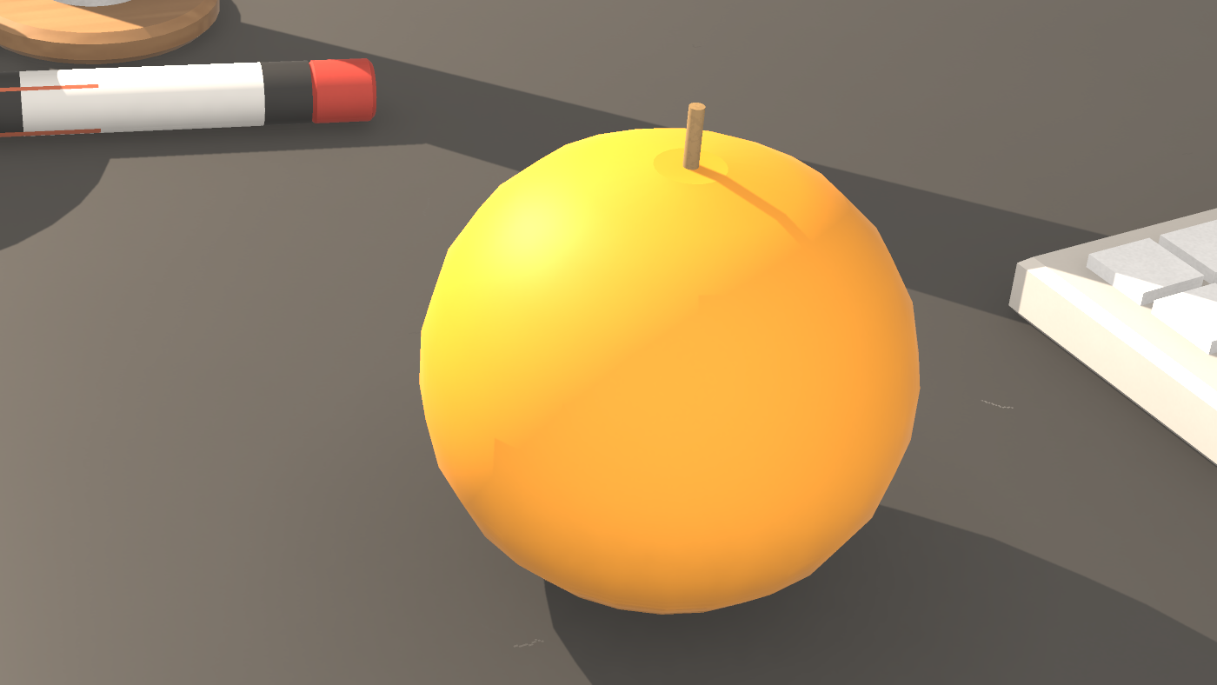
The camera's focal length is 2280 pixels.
- the spot at pixel 857,239 range from camera (metres): 0.350
- the spot at pixel 786,277 depth (metres): 0.335
- depth at the spot at pixel 862,221 (metres): 0.358
